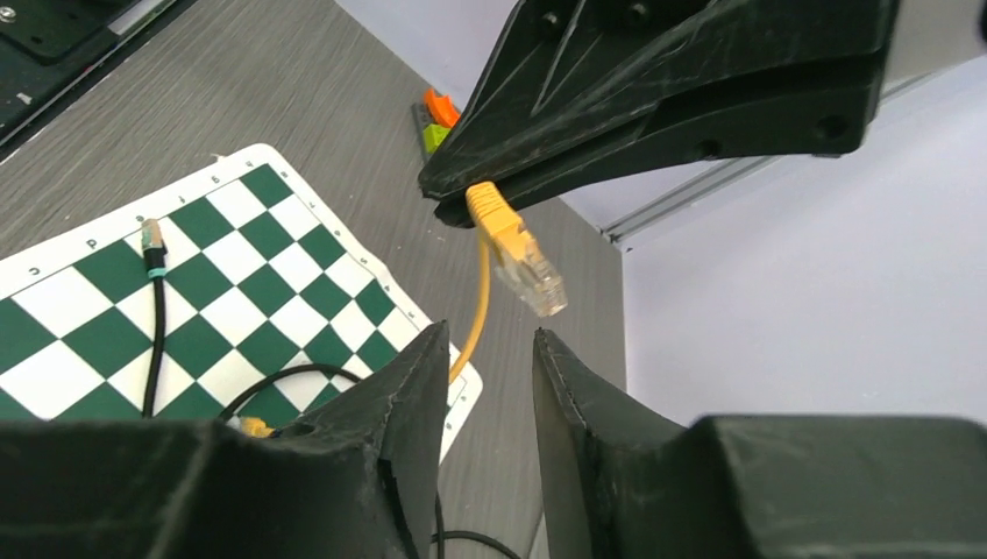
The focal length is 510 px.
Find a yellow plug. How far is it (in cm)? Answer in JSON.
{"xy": [528, 274], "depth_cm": 11.8}
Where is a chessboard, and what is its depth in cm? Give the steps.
Location: (282, 297)
Edge pixels: (167, 186), (224, 405)
Size in pixels = sqrt((224 - 167)**2 + (405 - 186)**2) = 226 px
Actual size ~ 18.1 cm
Depth = focal length * actual size / size in pixels = 510 * 18.1 / 226 = 40.8 cm
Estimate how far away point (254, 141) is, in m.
0.475
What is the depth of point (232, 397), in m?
0.373
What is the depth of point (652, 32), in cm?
14.5
